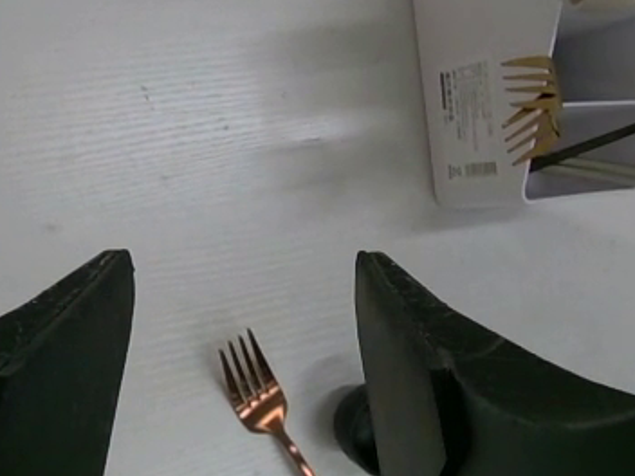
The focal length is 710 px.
depth reading for the spot at (289, 267)	38 centimetres
depth reading for the spot at (228, 40)	37 centimetres
depth reading for the spot at (473, 253)	45 centimetres
depth reading for the spot at (49, 276)	32 centimetres
depth reading for the spot at (491, 339)	10 centimetres
